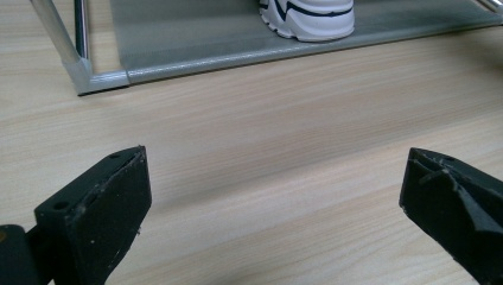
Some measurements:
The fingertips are 5.5 cm off the work surface.
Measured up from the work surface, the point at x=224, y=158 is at 0.0 cm.
